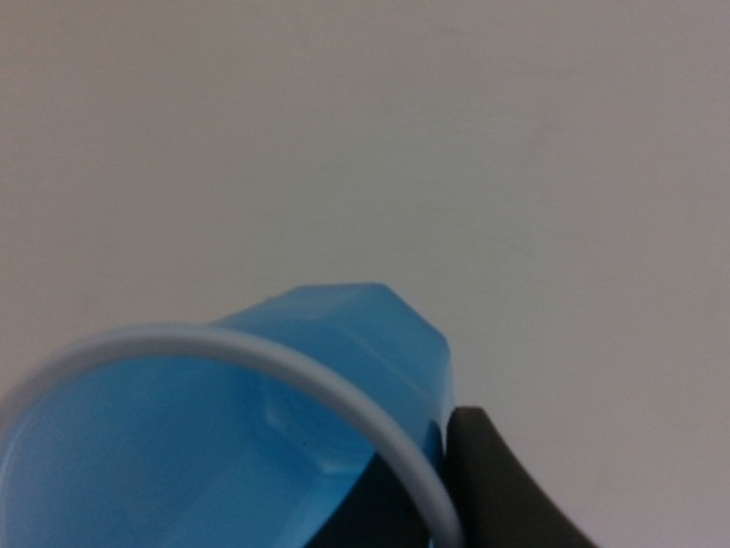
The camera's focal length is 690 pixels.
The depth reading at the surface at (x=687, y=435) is 0.281 m.
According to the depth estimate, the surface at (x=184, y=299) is 0.284 m from the camera.
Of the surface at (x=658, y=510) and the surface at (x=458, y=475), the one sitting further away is the surface at (x=658, y=510).
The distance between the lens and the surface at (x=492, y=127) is 0.281 m.
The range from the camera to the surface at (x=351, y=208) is 0.283 m.
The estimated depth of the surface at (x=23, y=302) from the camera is 0.284 m.
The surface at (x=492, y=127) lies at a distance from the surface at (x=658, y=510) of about 0.172 m.
